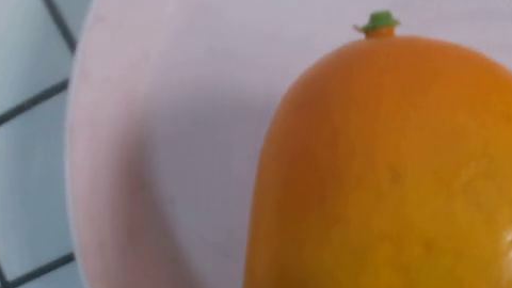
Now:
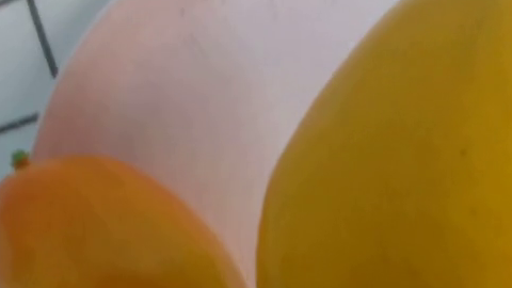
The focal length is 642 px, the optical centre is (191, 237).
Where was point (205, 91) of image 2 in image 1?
[257, 43]
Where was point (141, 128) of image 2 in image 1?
[181, 104]
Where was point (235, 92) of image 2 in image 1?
[295, 38]
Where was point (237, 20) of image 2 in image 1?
out of view
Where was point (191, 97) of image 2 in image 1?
[240, 54]
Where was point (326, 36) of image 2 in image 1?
out of view
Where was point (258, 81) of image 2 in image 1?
[324, 19]
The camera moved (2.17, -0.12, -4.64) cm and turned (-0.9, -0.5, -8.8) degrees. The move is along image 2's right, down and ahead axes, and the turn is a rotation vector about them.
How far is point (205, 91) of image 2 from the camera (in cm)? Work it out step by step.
In image 1: (257, 43)
Lens distortion: small
Without the rotation = (257, 43) rotated by (0.9, 0.5, 8.8) degrees = (293, 45)
Disparity in x = 293 - 205 = 88 px
Pixels from centre = 293 - 191 = 102 px
Depth = (focal length · move right - pixels from centre · move ahead) / disparity = (642 · 2.17 - 102 · (-4.64)) / 88 = (1393.14 - (-473.28)) / 88 = 1866.42 / 88 = 21.2 cm
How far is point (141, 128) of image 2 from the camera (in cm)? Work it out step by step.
In image 1: (181, 104)
Lens distortion: small
Without the rotation = (181, 104) rotated by (0.9, 0.5, 8.8) degrees = (208, 94)
Disparity in x = 208 - 141 = 67 px
Pixels from centre = 208 - 191 = 17 px
Depth = (focal length · move right - pixels from centre · move ahead) / disparity = (642 · 2.17 - 17 · (-4.64)) / 67 = (1393.14 - (-78.88)) / 67 = 1472.02 / 67 = 22.0 cm
